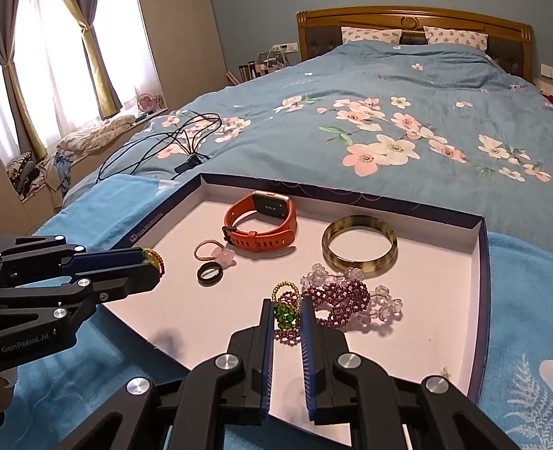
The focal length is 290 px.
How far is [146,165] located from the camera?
0.745m

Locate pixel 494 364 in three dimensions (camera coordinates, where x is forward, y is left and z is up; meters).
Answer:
(0.123, -0.135, -0.085)

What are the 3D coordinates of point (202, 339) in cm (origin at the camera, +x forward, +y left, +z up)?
(18.4, 5.2, -8.0)

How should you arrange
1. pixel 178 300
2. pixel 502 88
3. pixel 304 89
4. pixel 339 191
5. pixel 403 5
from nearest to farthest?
pixel 178 300, pixel 339 191, pixel 304 89, pixel 502 88, pixel 403 5

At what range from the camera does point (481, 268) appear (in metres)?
0.160

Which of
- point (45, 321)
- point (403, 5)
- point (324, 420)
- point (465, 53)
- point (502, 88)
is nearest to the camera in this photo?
point (324, 420)

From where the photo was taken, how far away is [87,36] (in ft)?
5.316

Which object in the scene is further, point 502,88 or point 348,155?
point 502,88

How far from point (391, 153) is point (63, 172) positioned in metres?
2.087

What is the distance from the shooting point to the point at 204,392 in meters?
0.064

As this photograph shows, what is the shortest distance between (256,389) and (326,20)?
2380 mm

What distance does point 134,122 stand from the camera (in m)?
2.058

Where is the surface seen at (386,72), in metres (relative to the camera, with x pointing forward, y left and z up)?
(1.043, -0.469, 0.666)

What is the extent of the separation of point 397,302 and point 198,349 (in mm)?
139

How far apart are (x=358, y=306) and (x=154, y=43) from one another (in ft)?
8.539

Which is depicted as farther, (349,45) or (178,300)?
(349,45)

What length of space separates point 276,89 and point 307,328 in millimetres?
1131

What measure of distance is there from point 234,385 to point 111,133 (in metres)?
2.320

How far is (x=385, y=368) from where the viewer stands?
14.5 centimetres

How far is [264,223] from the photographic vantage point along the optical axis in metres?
0.275

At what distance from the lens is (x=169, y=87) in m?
2.194

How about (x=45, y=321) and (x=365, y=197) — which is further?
(x=365, y=197)

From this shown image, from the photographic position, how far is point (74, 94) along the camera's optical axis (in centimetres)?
179.6
